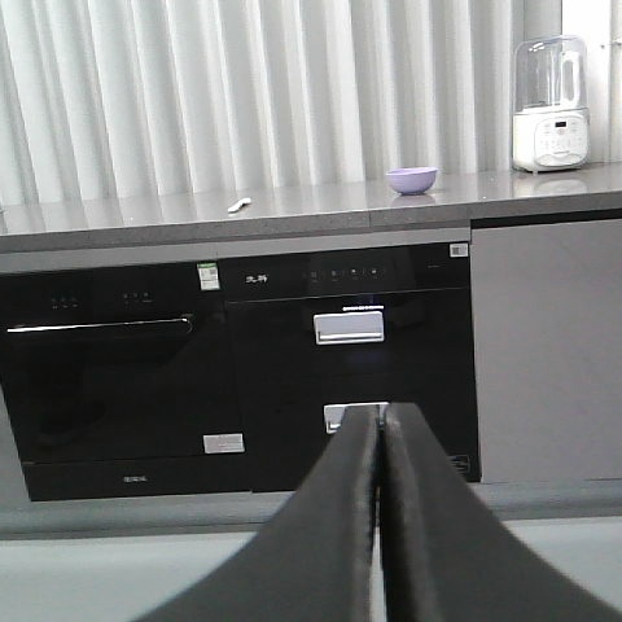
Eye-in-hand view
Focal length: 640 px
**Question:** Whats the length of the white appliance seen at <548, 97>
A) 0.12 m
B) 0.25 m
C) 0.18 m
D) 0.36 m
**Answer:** D

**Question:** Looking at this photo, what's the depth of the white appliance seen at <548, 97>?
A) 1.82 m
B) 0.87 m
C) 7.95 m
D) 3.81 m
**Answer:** A

